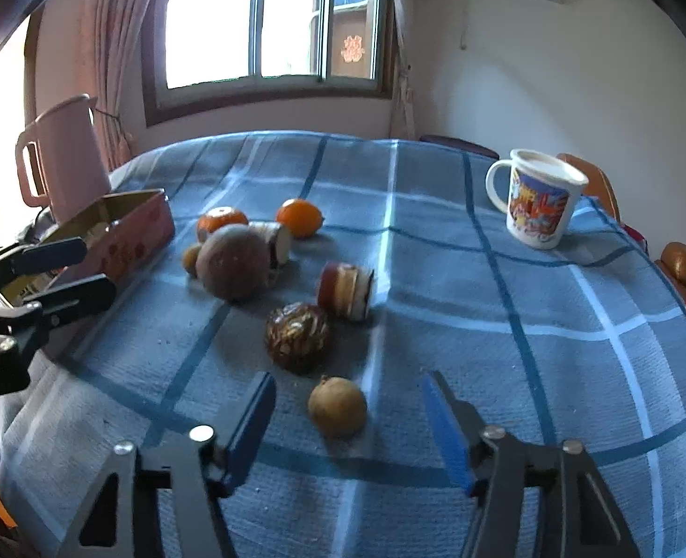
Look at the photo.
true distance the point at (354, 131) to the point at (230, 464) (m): 2.204
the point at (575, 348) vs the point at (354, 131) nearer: point at (575, 348)
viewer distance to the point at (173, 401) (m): 0.124
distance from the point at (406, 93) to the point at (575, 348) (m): 2.466
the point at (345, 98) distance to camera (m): 1.711
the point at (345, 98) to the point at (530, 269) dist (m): 1.937
